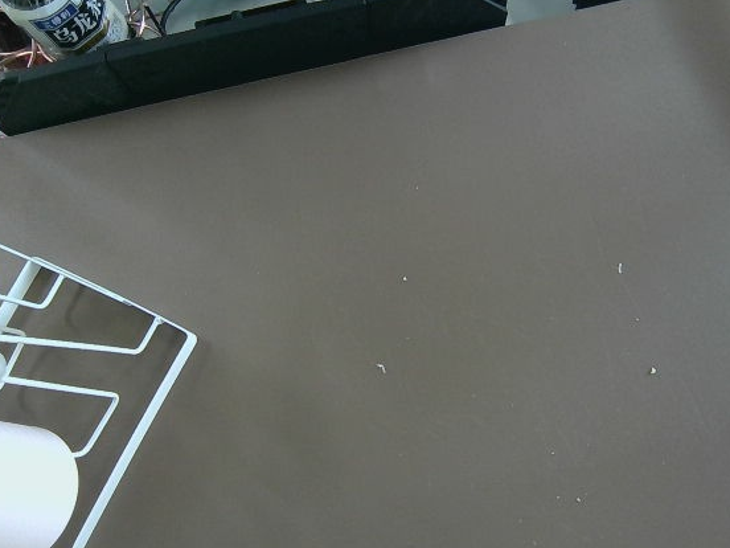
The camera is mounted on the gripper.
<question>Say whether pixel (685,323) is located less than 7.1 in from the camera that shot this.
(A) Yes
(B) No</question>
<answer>B</answer>
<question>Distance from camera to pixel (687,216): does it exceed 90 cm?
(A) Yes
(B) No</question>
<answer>B</answer>
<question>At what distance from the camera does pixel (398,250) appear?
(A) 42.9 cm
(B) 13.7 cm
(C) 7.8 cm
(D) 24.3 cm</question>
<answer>A</answer>
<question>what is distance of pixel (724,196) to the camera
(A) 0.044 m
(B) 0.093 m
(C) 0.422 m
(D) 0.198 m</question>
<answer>C</answer>
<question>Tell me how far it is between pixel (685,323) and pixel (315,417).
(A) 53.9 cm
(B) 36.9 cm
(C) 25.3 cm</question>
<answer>C</answer>
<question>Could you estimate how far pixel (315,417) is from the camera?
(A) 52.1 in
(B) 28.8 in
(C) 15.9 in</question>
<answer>C</answer>
